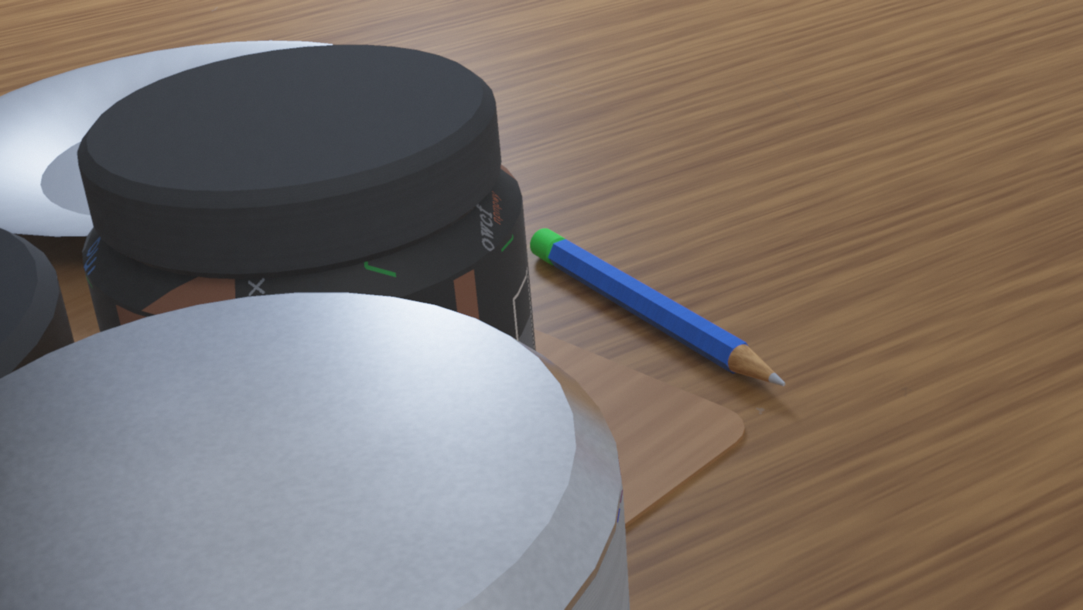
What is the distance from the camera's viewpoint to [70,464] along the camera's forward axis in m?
0.139

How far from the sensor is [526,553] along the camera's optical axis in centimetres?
12.2

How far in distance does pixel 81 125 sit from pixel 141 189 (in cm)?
31.2

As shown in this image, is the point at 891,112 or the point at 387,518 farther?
the point at 891,112

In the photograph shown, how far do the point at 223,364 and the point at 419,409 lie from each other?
0.024m

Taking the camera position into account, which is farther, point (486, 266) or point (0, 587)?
point (486, 266)

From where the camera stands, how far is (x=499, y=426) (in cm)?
13.9

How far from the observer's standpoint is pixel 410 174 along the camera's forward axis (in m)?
0.224

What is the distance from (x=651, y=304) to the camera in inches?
14.62

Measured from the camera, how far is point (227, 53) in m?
0.550

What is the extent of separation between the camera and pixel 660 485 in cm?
31.3

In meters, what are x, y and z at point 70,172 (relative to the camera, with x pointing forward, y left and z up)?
(0.485, 0.156, 0.044)

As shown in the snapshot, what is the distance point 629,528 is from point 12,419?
0.573 ft

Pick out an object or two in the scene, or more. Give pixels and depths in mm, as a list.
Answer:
- pencil (652, 306): 371 mm

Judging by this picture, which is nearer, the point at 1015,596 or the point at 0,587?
the point at 0,587

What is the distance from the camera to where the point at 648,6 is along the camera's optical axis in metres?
0.613

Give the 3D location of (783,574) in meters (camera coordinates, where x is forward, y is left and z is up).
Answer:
(0.286, -0.047, -0.053)

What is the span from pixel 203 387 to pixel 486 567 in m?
0.044
